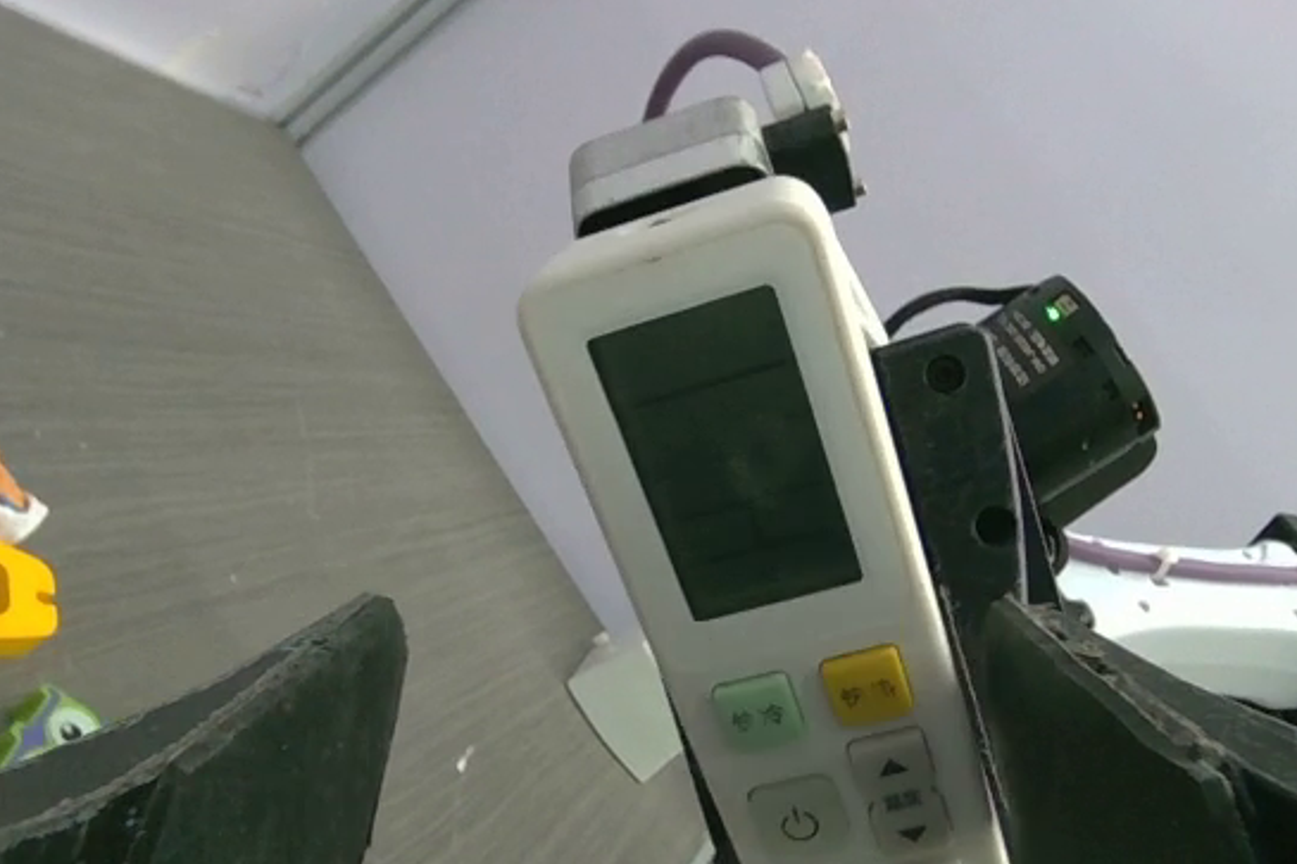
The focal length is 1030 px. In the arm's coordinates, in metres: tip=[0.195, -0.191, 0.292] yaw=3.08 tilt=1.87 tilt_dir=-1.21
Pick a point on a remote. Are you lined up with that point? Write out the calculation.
Remote: at (767, 560)
Where the gripper would land, going straight down: below the image
Offset right in the image ≈ -0.011 m
Offset up in the image ≈ -0.026 m (measured parallel to the ground, though from here the point appears above the landing spot)
Image right, in the arm's axes = (cos(yaw), sin(yaw)) = (cos(3.08), sin(3.08)) = (-0.998, 0.062)
Image up, in the arm's axes = (-sin(yaw), cos(yaw)) = (-0.062, -0.998)
Move = offset right × image right + offset up × image up = -0.011 × (-0.998, 0.062) + (-0.026) × (-0.062, -0.998) = (0.013, 0.025) m
Goal = tip + move = (0.195, -0.191) + (0.013, 0.025) = (0.208, -0.166) m
Distance to move = √(0.013² + 0.025²) = 0.028 m
Lined up (within 0.02 m)? 0.028 ≥ 0.02, so no
